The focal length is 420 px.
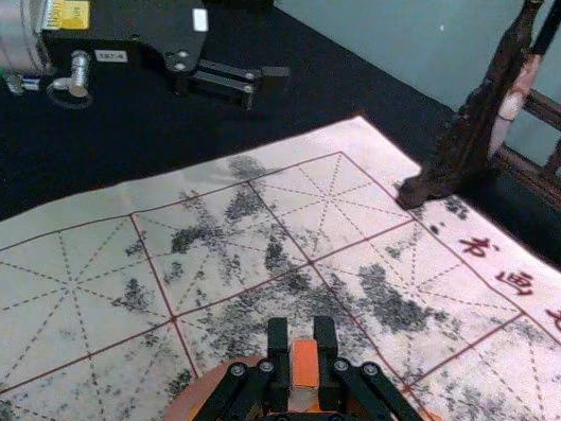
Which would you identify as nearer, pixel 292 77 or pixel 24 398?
pixel 24 398

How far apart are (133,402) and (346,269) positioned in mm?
152

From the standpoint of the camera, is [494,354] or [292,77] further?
[292,77]

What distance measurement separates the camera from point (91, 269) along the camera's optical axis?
276mm

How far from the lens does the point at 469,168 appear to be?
32.3cm

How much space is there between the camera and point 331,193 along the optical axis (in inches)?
13.59

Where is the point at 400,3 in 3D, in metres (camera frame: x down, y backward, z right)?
(-0.238, -0.470, 0.138)

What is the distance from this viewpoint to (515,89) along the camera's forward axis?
0.259 metres

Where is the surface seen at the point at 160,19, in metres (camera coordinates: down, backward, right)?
(-0.118, -0.252, -0.074)

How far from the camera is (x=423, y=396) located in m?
0.227

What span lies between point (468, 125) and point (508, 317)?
0.438ft

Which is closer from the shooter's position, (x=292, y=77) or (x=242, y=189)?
(x=242, y=189)

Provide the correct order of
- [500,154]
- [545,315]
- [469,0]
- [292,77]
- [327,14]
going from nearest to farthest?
[545,315], [500,154], [469,0], [292,77], [327,14]

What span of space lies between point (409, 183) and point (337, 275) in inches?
3.86

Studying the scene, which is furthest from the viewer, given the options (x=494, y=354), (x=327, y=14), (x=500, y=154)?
(x=327, y=14)

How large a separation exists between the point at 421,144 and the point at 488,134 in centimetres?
11.1

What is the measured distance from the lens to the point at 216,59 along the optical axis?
519mm

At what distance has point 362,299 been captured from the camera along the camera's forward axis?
0.889 ft

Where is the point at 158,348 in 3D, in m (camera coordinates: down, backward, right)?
(0.079, -0.241, -0.070)

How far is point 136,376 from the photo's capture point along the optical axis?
0.750ft

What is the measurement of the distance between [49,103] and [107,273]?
240 mm

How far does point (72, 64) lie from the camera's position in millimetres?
238

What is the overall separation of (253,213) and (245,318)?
91mm
